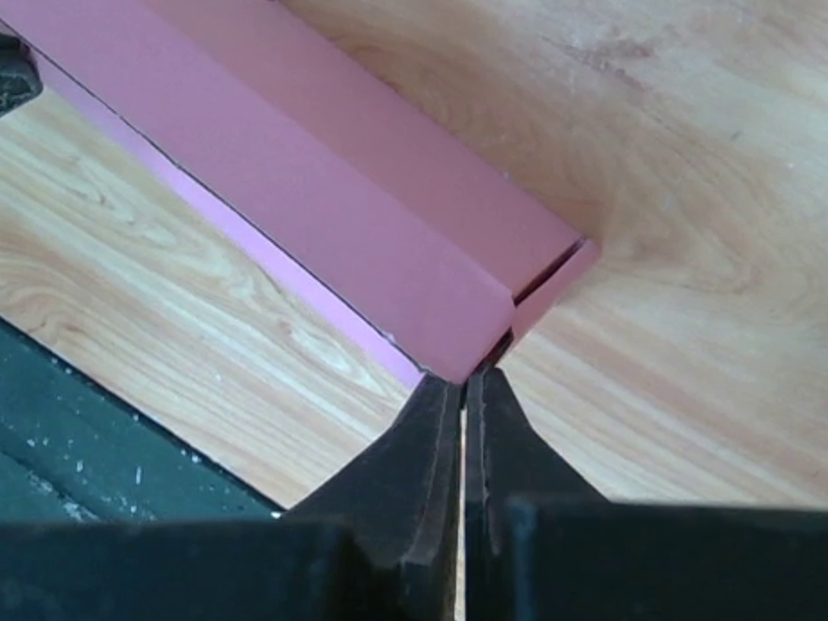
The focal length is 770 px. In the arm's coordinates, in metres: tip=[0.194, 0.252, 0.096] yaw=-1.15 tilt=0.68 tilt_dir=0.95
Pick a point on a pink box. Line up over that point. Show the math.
Pink box: pixel (381, 221)
Where the gripper would land: (556, 271)
Offset right in the picture ~ -0.014 m
Offset up in the picture ~ 0.030 m
Picture right, in the arm's axes = (cos(yaw), sin(yaw)) = (cos(-1.15), sin(-1.15)) = (0.408, -0.913)
Picture up, in the arm's axes = (-sin(yaw), cos(yaw)) = (0.913, 0.408)
Move = offset right * picture right + offset up * picture up = -0.014 * (0.408, -0.913) + 0.030 * (0.913, 0.408) = (0.022, 0.025) m
Goal = tip + move = (0.194, 0.252) + (0.022, 0.025) = (0.216, 0.277) m
Distance to move = sqrt(0.022**2 + 0.025**2) = 0.033 m
Lined up before the move (within 0.02 m)? 0.033 >= 0.02, so no
